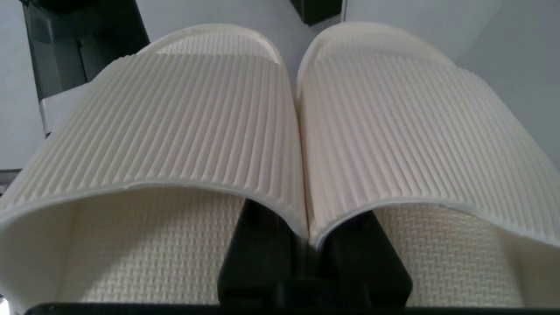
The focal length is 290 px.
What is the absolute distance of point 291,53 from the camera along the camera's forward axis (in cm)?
74.5

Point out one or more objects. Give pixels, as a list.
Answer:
- white slippers (175, 122)
